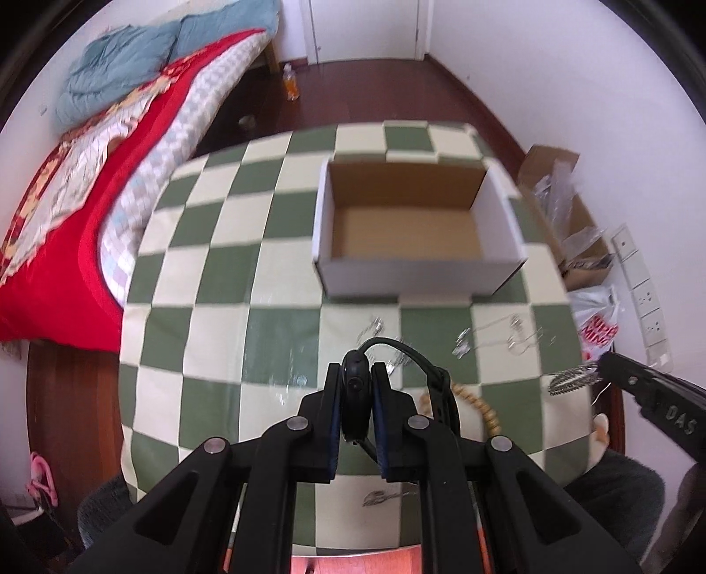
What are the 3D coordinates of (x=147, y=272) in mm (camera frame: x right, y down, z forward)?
(-282, -37, 287)

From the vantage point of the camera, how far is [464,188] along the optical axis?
10.51 inches

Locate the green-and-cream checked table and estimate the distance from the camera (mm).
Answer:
(212,282), 274 mm

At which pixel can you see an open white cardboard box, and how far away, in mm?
(419, 274), 218 mm

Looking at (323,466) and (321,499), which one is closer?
(323,466)

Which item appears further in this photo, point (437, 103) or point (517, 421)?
point (437, 103)

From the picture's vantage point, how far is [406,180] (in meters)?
0.264

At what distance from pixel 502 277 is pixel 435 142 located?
0.259 meters

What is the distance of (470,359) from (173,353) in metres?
0.307

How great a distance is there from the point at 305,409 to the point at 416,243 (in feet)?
0.762

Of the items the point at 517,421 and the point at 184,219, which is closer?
the point at 517,421

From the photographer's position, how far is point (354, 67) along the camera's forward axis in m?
1.411

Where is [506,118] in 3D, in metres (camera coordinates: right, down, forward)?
(0.715, -0.849, 0.915)

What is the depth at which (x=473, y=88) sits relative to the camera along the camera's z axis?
42.37 inches

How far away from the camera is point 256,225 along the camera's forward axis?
302mm

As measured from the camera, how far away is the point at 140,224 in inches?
13.41

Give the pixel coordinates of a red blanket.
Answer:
(53, 247)

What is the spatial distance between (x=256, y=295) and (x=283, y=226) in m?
0.088

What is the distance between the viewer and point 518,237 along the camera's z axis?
20.1 centimetres

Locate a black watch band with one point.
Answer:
[355,390]

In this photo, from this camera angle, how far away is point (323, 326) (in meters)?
0.251
